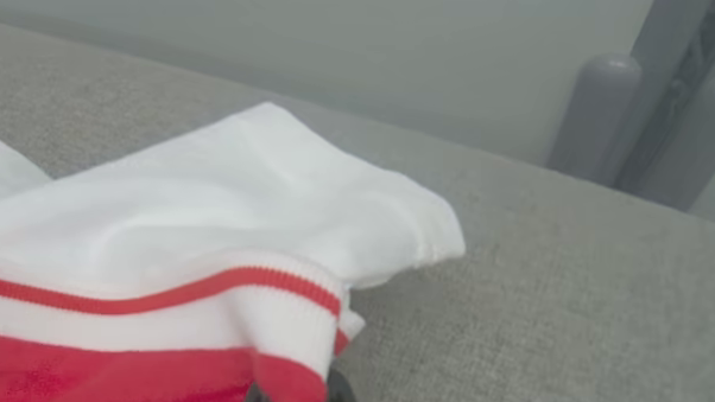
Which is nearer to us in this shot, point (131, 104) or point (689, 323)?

point (689, 323)

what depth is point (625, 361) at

about 17.5 cm

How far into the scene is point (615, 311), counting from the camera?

about 18.9 cm

